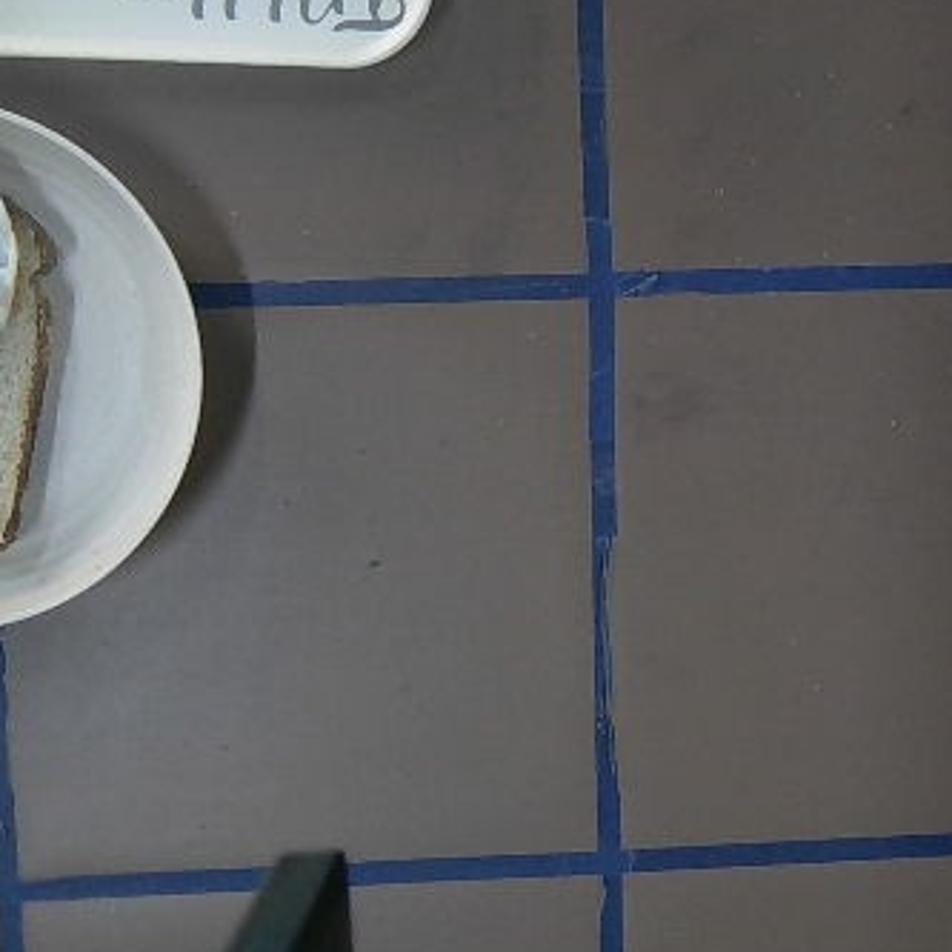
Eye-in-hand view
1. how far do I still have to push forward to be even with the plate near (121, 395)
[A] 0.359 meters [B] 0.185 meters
A
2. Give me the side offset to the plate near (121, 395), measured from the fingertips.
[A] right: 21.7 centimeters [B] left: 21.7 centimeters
B
